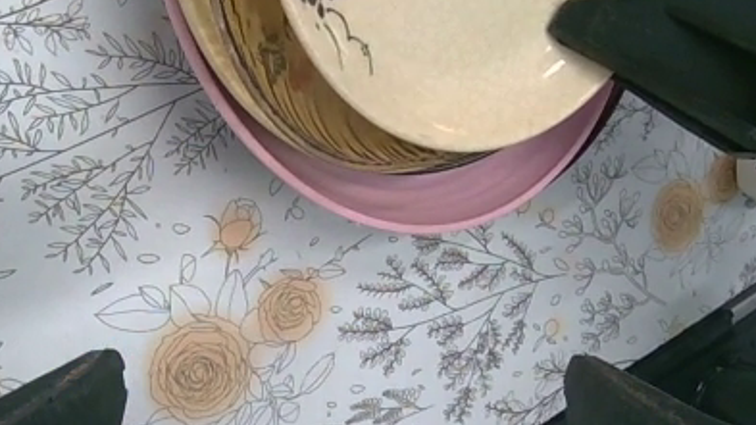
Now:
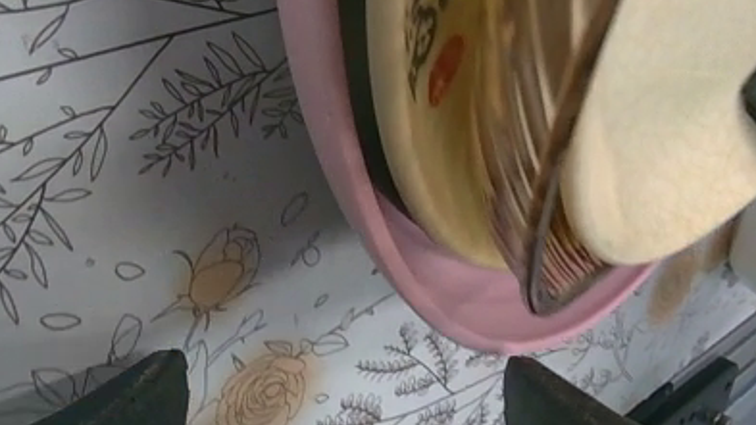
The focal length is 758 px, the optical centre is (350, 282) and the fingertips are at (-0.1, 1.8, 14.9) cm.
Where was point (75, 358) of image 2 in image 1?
[161, 280]
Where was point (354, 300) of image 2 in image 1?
[340, 241]
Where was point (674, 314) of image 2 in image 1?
[694, 243]
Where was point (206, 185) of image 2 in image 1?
[215, 177]
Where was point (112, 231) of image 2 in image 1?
[166, 207]
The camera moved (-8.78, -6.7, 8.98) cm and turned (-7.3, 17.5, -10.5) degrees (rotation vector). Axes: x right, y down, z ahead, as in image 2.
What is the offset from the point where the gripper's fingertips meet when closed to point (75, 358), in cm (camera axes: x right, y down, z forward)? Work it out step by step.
In image 1: (161, 280)
Lens distortion: small
Without the rotation = (161, 280) rotated by (7.3, -17.5, 10.5) degrees = (-104, 112)
Disparity in y = 112 - 358 = -246 px
Pixels from centre = 112 - 282 = -170 px
Depth = (focal length * move down - pixels from centre * move ahead) / disparity = (758 * (-6.7) - (-170) * 8.98) / (-246) = (-5078.6 - (-1526.6)) / (-246) = -3552 / (-246) = 14.4 cm
Right of the camera = (x - centre x) * depth / focal length = (75 - 350) * 14.4 / 758 = -5.2 cm
Down from the camera = (y - centre y) * depth / focal length = (358 - 282) * 14.4 / 758 = 1.4 cm
From the fingertips = (right, down, depth) - fingertips = (-5.2, 1.4, 14.4) - (-0.1, 1.8, 14.9) = (-5.1, -0.4, -0.5) cm
Between the fingers? no
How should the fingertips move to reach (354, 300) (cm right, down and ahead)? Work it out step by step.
In image 1: (340, 241)
Lens distortion: small
Without the rotation = (340, 241) rotated by (7.3, -17.5, 10.5) degrees = (117, 115)
Disparity in x = 117 - 354 = -237 px
Pixels from centre = 117 - 350 = -233 px
Depth = (focal length * move right - pixels from centre * move ahead) / disparity = (758 * (-8.78) - (-233) * 8.98) / (-237) = (-6655.24 - (-2092.34)) / (-237) = -4562.9 / (-237) = 19.3 cm
Right of the camera = (x - centre x) * depth / focal length = (354 - 350) * 19.3 / 758 = 0.1 cm
Down from the camera = (y - centre y) * depth / focal length = (300 - 282) * 19.3 / 758 = 0.5 cm
From the fingertips = (right, down, depth) - fingertips = (0.1, 0.5, 19.3) - (-0.1, 1.8, 14.9) = (0.2, -1.3, 4.4) cm
Between the fingers? no
